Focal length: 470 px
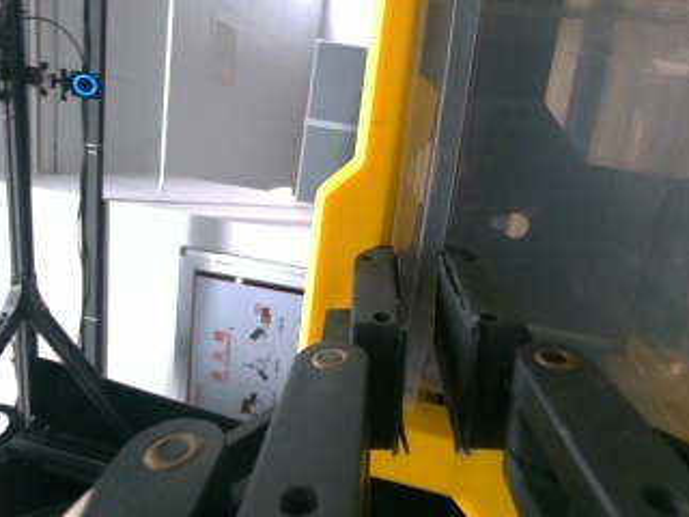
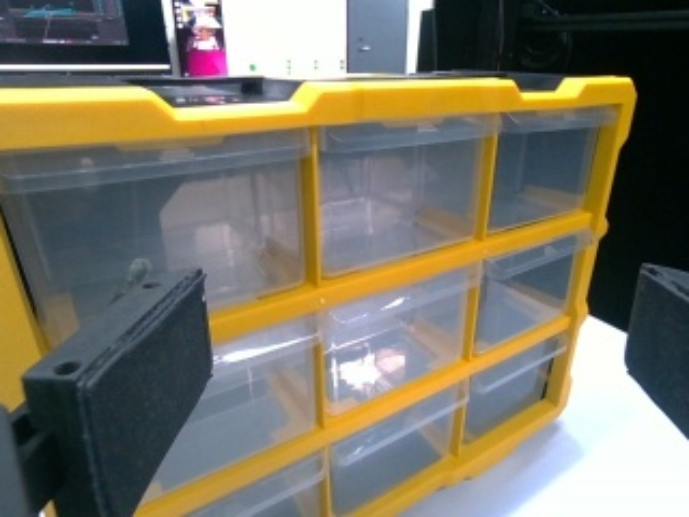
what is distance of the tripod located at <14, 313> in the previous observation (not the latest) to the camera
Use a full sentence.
From the lens, the tripod located at <14, 313> in the previous observation (not the latest) is about 4.1 feet away.

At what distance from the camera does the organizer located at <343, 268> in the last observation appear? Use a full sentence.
The organizer located at <343, 268> in the last observation appears at a camera distance of 0.8 feet.

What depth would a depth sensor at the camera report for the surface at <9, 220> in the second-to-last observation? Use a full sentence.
The distance from the camera to the surface at <9, 220> in the second-to-last observation is 4.0 feet.

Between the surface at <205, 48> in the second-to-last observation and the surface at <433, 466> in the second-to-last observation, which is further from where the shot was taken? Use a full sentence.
In terms of distance to the camera, between the surface at <433, 466> in the second-to-last observation and the surface at <205, 48> in the second-to-last observation the larger belongs to the surface at <205, 48> in the second-to-last observation.

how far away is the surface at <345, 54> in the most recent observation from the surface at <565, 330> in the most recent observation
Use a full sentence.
Between the surface at <565, 330> in the most recent observation and the surface at <345, 54> in the most recent observation, the distance is 5.3 feet.

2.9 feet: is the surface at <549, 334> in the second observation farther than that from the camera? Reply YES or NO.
NO

